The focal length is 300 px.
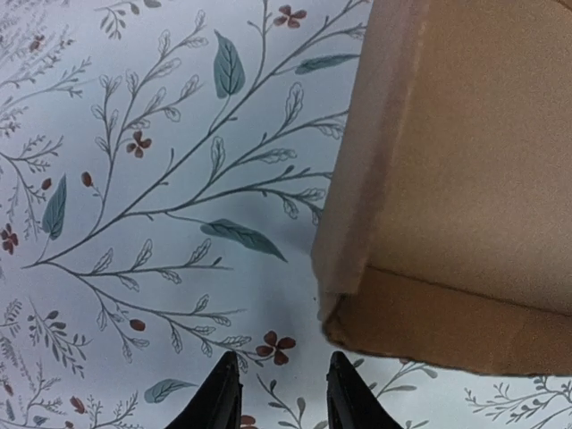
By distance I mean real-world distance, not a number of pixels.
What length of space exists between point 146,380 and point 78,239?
74 mm

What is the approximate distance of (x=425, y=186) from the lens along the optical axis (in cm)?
10.7

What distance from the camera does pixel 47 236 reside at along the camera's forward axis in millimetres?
125

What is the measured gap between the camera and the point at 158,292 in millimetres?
118

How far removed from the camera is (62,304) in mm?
124

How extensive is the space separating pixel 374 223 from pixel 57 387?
0.637 feet

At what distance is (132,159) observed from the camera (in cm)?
12.1

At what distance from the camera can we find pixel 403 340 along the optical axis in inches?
4.18

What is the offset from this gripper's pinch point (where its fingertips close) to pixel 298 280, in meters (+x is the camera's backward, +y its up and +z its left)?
(-0.020, 0.026, -0.005)

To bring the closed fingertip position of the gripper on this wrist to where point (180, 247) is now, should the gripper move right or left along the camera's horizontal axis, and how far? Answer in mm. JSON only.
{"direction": "left", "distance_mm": 42}

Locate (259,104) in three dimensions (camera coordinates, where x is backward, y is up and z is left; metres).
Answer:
(-0.116, 0.042, 0.010)

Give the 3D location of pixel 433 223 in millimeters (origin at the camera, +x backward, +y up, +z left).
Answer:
(-107, -5, -57)

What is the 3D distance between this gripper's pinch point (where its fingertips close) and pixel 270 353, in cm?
2.2

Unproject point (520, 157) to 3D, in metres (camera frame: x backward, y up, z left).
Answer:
(-0.103, 0.022, -0.103)

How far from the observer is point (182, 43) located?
121 mm

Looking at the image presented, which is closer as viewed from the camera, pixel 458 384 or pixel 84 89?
pixel 458 384

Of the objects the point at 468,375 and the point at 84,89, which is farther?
the point at 84,89

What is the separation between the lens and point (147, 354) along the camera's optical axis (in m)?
0.118

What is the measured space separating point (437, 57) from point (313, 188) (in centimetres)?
7.9

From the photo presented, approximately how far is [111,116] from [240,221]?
8.1cm

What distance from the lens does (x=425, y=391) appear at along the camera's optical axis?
106 mm

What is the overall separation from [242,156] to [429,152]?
73 mm

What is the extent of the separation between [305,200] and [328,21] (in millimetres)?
80

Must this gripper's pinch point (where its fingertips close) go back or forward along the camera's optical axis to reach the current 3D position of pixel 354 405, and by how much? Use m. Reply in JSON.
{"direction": "back", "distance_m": 0.030}
